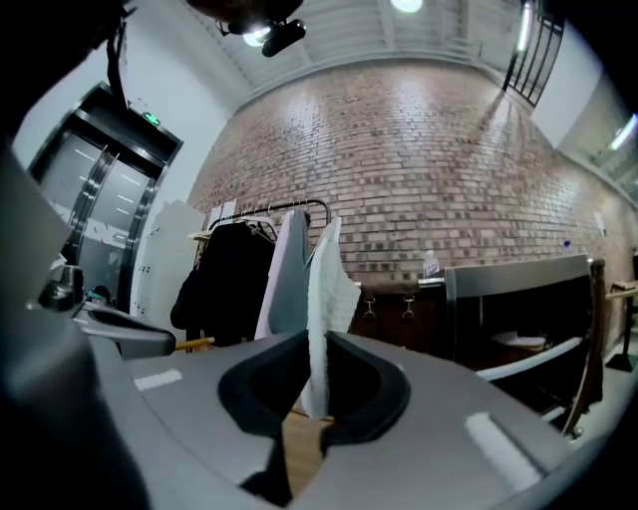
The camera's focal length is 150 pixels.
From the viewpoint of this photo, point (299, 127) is 4.7 feet away.
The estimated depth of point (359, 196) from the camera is 3.2 feet.
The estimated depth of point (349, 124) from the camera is 3.9 feet.
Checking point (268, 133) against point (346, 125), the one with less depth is point (346, 125).
